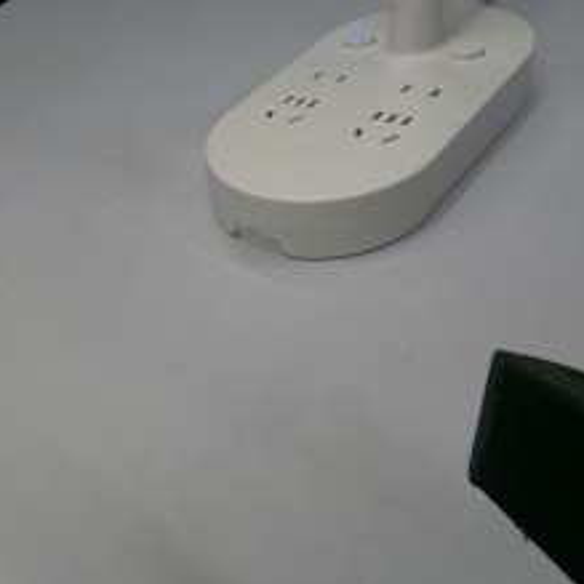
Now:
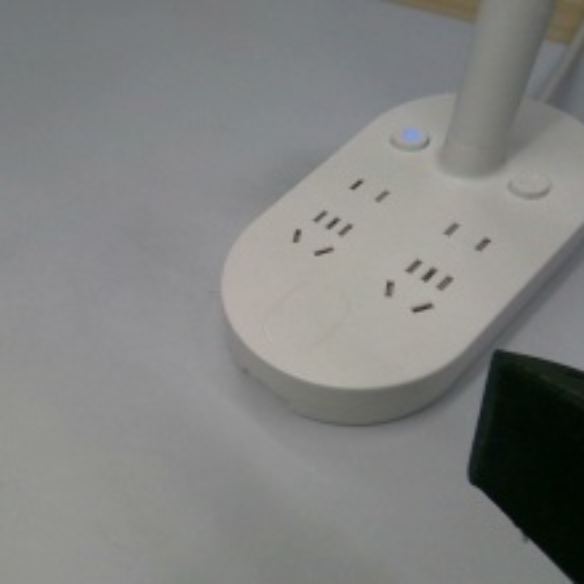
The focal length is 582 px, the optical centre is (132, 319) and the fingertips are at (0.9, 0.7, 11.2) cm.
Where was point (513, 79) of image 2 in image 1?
out of view
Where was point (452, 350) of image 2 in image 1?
[423, 159]
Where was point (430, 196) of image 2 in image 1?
[383, 71]
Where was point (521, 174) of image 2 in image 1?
[459, 45]
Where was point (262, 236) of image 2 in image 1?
[239, 118]
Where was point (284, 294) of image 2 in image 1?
[264, 150]
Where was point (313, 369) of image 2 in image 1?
[300, 191]
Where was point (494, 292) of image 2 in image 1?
[451, 119]
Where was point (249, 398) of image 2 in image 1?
[244, 254]
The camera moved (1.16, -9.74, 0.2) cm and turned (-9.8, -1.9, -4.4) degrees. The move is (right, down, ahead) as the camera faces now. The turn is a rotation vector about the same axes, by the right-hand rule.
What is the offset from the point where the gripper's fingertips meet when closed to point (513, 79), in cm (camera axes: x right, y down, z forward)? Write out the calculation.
Match in image 1: out of view, so can't triangulate
Estimated depth ≈ 20.3 cm
Right of the camera ≈ 13.5 cm
Down from the camera ≈ -8.5 cm
Offset = (right, down, depth) - fingertips = (13.5, -8.5, 20.3) - (0.9, 0.7, 11.2) = (12.6, -9.2, 9.1) cm
Between the fingers? no
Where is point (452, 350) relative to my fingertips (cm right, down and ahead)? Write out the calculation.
Match in image 1: (423, 159)
Lens distortion: small
With the camera's turn undone = (423, 159) rotated by (9.8, 1.9, 4.4) degrees = (483, 68)
Disparity in y = 68 - 350 = -282 px
Pixels from centre = 68 - 319 = -251 px
Depth = (focal length × move down - pixels from centre × move ahead) / disparity = (582 × (-9.74) - (-251) × 0.2) / (-282) = (-5668.68 - (-50.2)) / (-282) = -5618.48 / (-282) = 19.9 cm
Right of the camera = (x - centre x) × depth / focal length = (452 - 132) × 19.9 / 582 = 10.9 cm
Down from the camera = (y - centre y) × depth / focal length = (350 - 319) × 19.9 / 582 = 1.1 cm
Offset = (right, down, depth) - fingertips = (10.9, 1.1, 19.9) - (0.9, 0.7, 11.2) = (10.0, 0.4, 8.7) cm
Between the fingers? no
